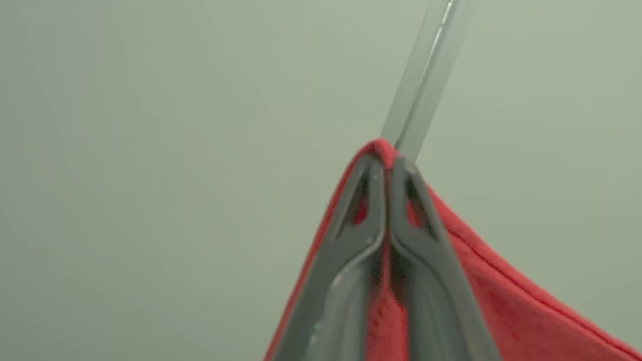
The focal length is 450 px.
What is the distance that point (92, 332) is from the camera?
523 millimetres

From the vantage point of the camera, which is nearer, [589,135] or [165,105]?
[165,105]

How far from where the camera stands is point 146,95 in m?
0.47

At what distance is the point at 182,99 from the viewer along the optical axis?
48.4 centimetres

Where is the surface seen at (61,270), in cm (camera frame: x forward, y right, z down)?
(49.9, -26.5, 9.2)

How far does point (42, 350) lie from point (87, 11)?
35.5 cm

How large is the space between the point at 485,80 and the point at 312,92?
246 mm

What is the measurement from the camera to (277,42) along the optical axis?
0.49 meters

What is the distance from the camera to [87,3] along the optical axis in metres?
0.44

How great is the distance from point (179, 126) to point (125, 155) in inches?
2.39

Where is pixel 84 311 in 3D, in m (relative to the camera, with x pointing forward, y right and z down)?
(0.515, -0.248, 0.139)

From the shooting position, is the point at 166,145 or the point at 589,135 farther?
the point at 589,135

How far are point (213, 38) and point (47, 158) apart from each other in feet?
0.66

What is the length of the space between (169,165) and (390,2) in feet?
1.02

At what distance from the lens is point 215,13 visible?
18.46 inches

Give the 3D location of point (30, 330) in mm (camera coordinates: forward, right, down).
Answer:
(506, -300, 155)

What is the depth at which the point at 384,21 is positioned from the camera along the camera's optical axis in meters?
0.52

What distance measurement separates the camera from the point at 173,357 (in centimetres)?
55.9

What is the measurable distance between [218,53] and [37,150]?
19.8cm

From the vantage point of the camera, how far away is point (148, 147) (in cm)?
48.8
